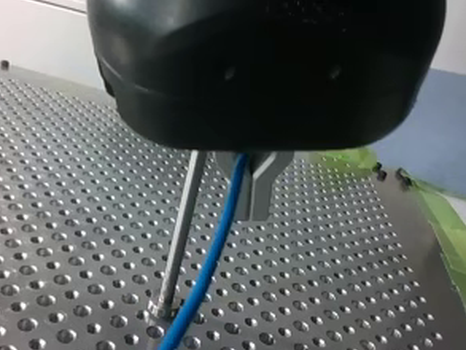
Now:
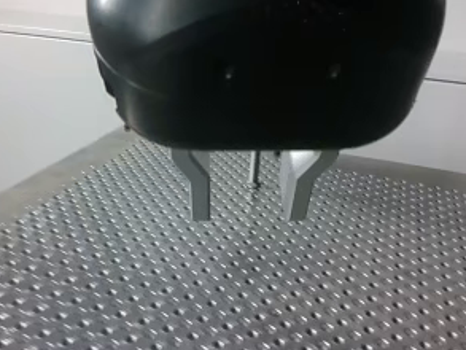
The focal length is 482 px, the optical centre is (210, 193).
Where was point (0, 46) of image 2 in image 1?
out of view
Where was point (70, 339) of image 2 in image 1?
out of view
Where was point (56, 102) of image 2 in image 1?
out of view
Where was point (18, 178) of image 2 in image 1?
out of view
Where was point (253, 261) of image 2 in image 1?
out of view
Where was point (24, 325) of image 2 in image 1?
out of view
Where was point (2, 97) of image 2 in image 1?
out of view
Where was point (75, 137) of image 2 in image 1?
out of view
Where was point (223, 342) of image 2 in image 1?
out of view
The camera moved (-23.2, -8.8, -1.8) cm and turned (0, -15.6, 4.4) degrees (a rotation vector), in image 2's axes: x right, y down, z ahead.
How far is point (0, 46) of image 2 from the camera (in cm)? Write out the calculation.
Match in image 1: out of view, so can't triangulate
Estimated depth ≈ 140.1 cm
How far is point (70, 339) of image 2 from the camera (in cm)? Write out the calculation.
Match in image 1: out of view, so can't triangulate
Estimated depth ≈ 34.8 cm
